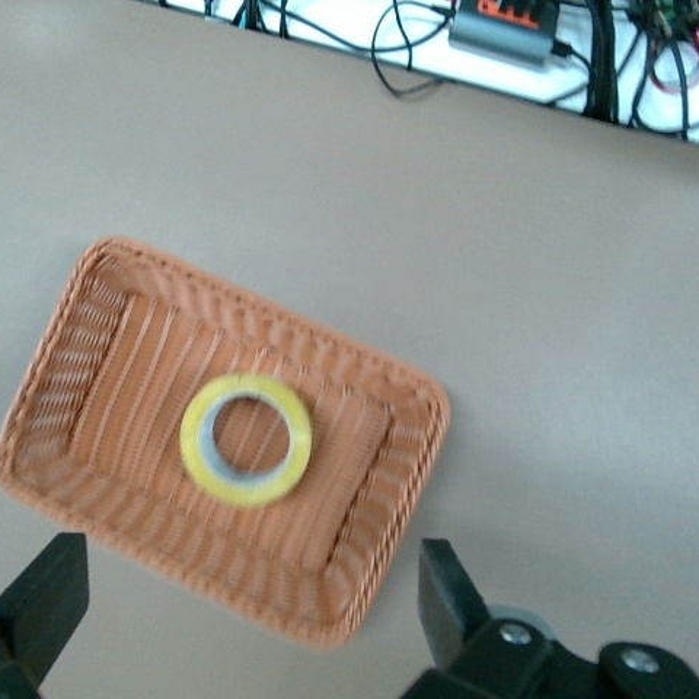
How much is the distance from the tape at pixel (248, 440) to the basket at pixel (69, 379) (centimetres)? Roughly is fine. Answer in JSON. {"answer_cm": 18}
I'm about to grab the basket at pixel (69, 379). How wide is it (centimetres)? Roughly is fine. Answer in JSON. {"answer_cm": 25}
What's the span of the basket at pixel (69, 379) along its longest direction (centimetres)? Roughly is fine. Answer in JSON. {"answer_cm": 35}
